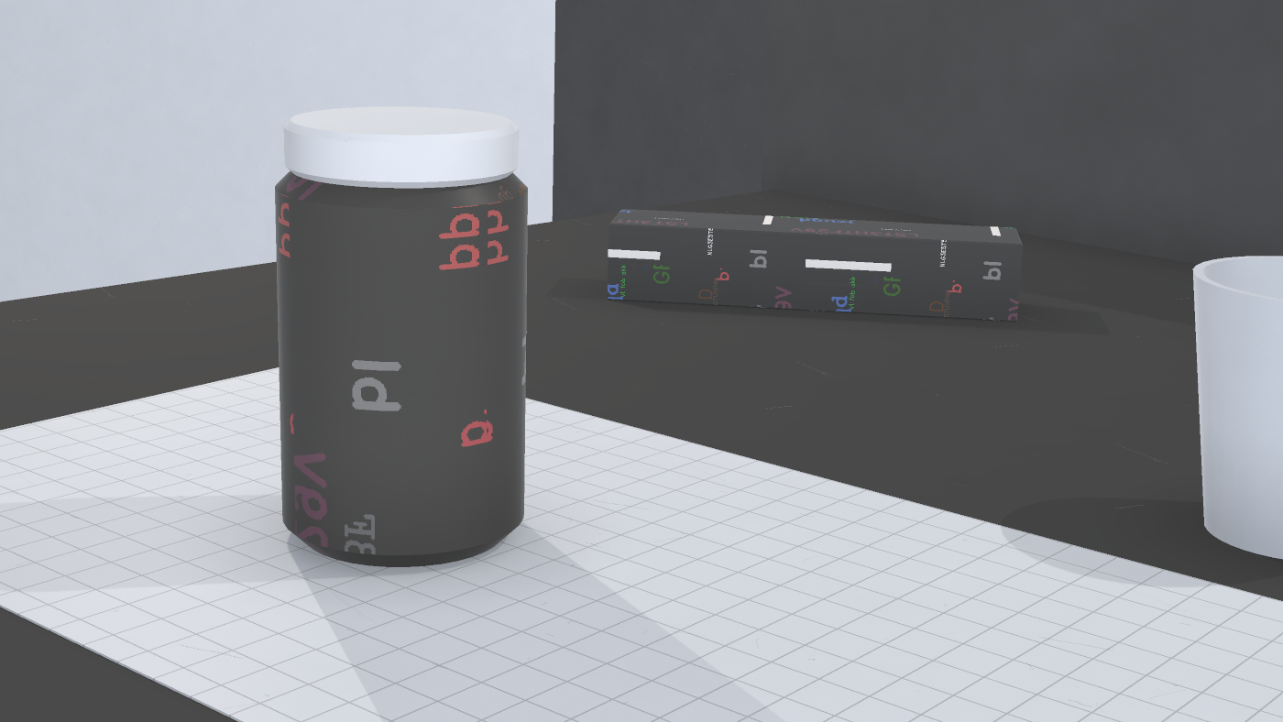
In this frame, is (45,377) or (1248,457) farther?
(45,377)

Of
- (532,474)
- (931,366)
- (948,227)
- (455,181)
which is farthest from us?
(948,227)

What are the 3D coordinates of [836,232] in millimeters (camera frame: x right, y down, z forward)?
(94, -62, 893)

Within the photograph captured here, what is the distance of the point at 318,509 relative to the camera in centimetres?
54.6

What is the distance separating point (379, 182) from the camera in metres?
0.52

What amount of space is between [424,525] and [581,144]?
1741 millimetres

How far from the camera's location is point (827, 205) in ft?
3.91

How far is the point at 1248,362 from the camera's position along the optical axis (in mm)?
565

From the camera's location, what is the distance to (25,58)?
12.330 feet

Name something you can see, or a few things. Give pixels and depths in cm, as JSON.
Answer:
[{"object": "box", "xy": [815, 264], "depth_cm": 89.1}]

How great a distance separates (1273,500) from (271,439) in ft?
1.13

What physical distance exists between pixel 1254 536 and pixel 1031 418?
15.3 centimetres

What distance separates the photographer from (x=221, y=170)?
11.976ft

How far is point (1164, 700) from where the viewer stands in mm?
474

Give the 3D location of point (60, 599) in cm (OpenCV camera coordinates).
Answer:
(-16.3, 6.7, 51.9)

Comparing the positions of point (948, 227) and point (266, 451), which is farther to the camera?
point (948, 227)

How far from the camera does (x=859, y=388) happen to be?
0.76 m

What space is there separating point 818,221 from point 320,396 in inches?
17.02
